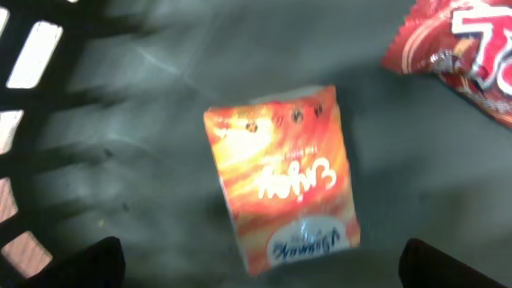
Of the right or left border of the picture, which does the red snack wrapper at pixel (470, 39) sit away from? left
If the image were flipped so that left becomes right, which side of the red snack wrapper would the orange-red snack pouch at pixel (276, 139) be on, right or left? right
